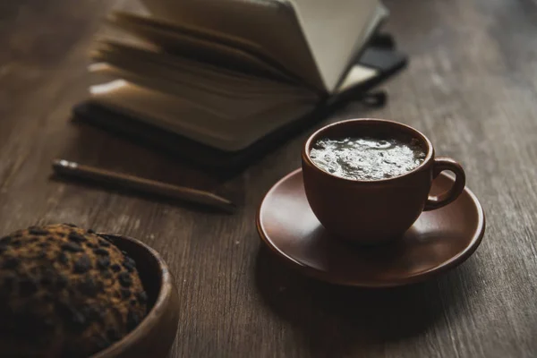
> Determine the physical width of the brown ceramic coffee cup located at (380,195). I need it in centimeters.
7.5
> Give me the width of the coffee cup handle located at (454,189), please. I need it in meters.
0.021
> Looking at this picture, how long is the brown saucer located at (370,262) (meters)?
0.138
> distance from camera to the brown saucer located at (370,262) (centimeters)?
61.4
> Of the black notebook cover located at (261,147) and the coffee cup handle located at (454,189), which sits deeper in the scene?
black notebook cover
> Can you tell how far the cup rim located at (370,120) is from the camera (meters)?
0.650
